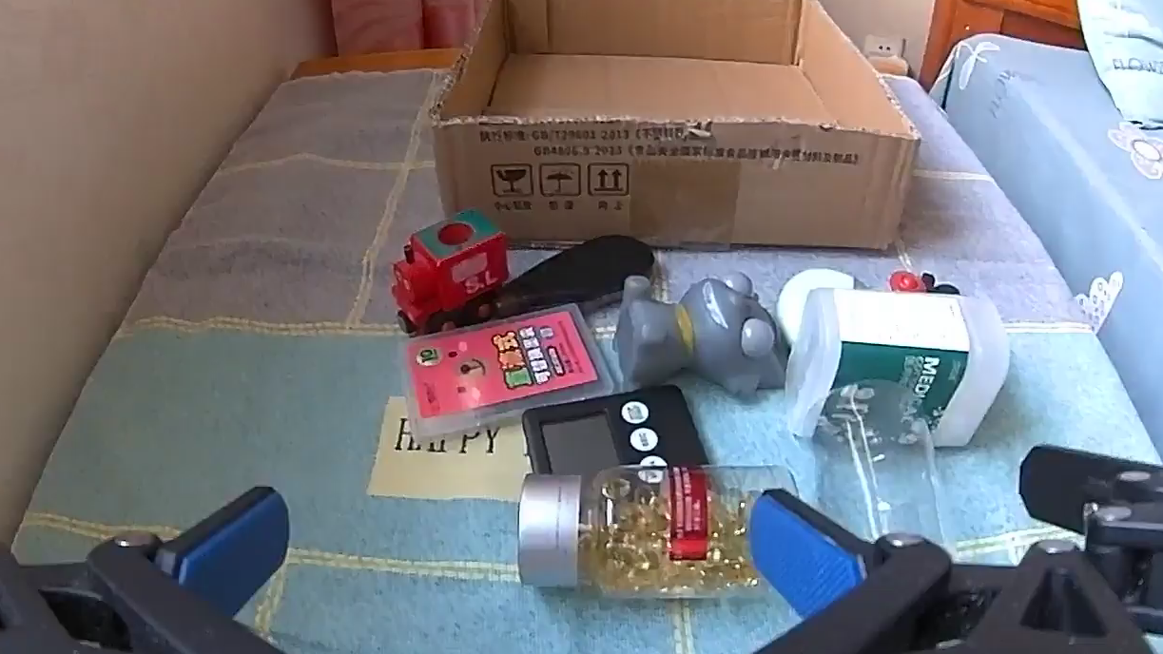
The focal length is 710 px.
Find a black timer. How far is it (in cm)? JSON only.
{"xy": [610, 430], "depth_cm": 28.6}
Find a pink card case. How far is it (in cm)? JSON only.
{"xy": [495, 368], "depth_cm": 31.2}
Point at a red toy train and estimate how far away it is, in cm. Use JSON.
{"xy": [448, 263], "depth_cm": 31.1}
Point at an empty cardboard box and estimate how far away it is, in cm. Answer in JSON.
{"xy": [671, 163], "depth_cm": 33.9}
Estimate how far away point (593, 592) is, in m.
0.244
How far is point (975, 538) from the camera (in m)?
0.240
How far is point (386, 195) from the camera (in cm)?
42.0
